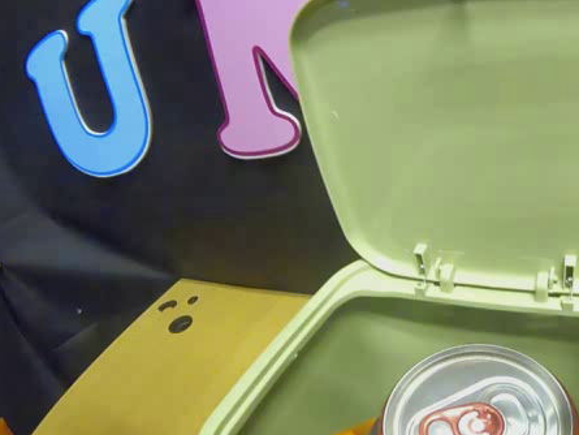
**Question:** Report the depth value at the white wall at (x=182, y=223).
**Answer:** No white wall in view.

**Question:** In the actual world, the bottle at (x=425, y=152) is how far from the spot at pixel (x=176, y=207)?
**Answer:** Not in frame.

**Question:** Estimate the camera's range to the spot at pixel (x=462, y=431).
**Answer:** Approx. 0.098 m.

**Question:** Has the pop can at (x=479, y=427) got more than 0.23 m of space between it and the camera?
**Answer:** No.

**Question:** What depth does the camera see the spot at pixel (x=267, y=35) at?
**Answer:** Approx. 0.382 m.

